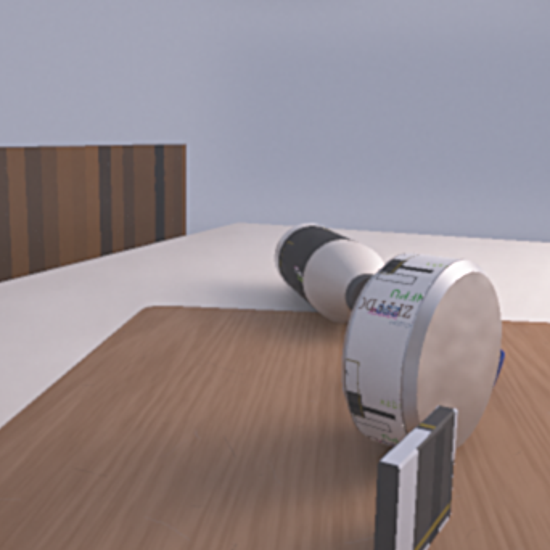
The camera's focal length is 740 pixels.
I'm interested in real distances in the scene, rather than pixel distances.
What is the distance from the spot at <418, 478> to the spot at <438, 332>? 7.5 centimeters
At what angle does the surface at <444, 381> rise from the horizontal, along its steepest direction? 90 deg
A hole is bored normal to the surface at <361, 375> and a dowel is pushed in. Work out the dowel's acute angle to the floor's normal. 88 deg
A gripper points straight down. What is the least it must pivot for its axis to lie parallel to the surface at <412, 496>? 0 deg
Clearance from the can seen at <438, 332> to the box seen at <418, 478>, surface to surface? 2.0 centimeters
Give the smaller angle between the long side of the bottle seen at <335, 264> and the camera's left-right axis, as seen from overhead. 78 deg
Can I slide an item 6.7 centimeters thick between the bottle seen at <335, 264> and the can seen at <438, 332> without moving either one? yes
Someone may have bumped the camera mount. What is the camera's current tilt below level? 11 deg
